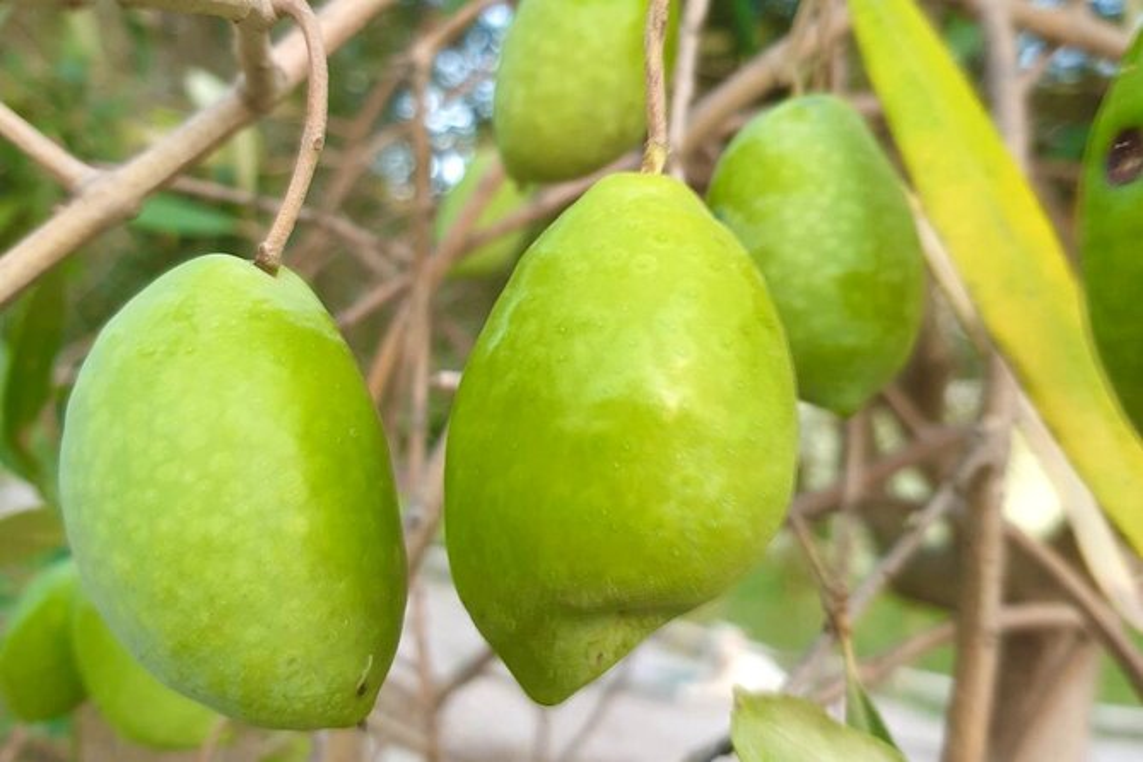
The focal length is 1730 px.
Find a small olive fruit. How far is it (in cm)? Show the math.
Location: (614, 436)
Edge pixels: (542, 703), (680, 185)
Span in the image = sqrt((680 - 542)^2 + (703 - 185)^2) = 536 px
Real span: about 2.6 cm
Depth = focal length * real span / span in the image = 1730 * 2.6 / 536 = 8.4 cm
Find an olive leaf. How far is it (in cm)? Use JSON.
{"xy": [863, 704], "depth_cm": 10.5}
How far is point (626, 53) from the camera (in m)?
0.12
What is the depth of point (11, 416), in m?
0.13
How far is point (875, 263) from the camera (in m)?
0.10
